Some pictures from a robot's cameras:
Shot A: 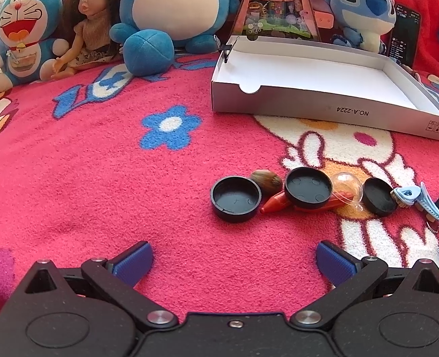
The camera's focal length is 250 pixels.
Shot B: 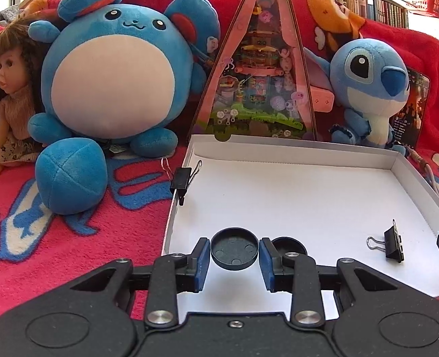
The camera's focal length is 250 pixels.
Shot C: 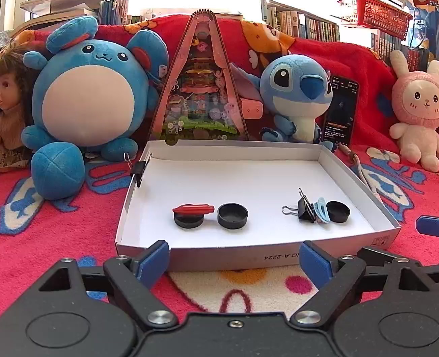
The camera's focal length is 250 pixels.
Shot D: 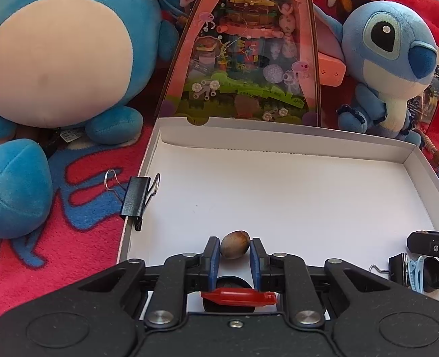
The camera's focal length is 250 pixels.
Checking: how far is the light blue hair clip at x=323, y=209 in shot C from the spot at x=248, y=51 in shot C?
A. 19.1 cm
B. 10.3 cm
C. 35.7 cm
C
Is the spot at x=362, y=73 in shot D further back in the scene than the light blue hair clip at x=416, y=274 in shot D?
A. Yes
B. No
A
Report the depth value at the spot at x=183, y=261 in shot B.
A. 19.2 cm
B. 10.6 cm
B
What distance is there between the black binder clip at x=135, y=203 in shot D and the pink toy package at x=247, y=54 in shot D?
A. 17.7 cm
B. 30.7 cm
A
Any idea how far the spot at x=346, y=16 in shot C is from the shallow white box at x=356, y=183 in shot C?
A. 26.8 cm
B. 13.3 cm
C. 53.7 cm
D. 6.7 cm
C
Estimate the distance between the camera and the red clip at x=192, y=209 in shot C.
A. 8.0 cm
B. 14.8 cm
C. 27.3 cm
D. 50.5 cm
C
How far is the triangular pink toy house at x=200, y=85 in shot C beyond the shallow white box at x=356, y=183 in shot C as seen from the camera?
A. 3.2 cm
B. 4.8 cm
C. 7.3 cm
C
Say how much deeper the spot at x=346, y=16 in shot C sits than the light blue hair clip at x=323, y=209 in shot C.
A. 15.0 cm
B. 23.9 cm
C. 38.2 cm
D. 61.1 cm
B
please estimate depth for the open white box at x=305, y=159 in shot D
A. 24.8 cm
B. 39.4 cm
A
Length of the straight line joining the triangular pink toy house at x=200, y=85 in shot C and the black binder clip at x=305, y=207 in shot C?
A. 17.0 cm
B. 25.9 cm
B
